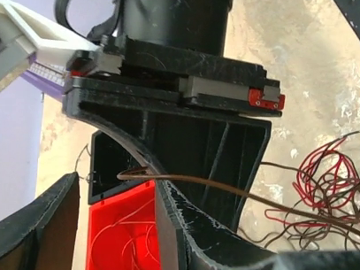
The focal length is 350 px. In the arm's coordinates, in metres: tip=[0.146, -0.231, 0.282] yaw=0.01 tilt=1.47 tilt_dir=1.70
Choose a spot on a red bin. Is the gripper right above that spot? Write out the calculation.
Red bin: pixel (121, 238)
Going straight down, the gripper lands at: (357, 268)
Error right in the picture ≈ -0.282 m
Error up in the picture ≈ 0.080 m
Picture right, in the arm's axes = (cos(yaw), sin(yaw)) = (cos(0.01), sin(0.01)) = (1.000, 0.010)
Picture up, in the arm's axes = (-sin(yaw), cos(yaw)) = (-0.010, 1.000)
Move = error right × picture right + error up × picture up = -0.282 × (1.000, 0.010) + 0.080 × (-0.010, 1.000) = (-0.283, 0.077) m
Goal = tip + move = (0.146, -0.231) + (-0.283, 0.077) = (-0.137, -0.154) m
Length of the move = √((-0.283)² + 0.077²) = 0.293 m
Lined up (within 0.02 m)? 0.293 ≥ 0.02, so no
